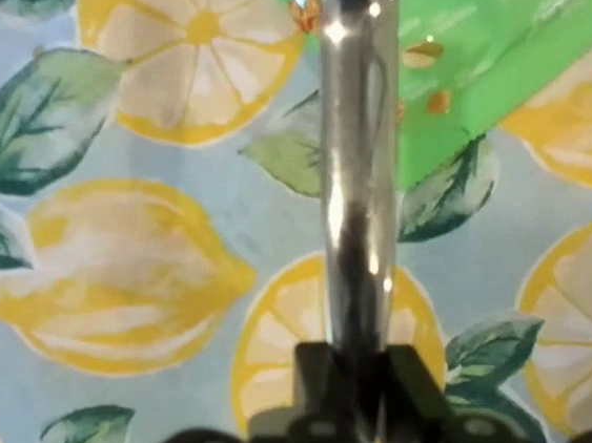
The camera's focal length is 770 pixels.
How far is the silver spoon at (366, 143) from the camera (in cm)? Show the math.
Actual size ≈ 1.6 cm
Endpoints: (321, 143), (397, 144)
Size in pixels = √((397 - 321)² + (144 - 143)²) = 76 px
Depth = focal length × actual size / size in pixels = 770 × 1.6 / 76 = 16.2 cm
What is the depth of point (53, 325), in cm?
26.3
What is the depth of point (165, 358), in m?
0.264
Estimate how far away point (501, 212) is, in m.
0.250
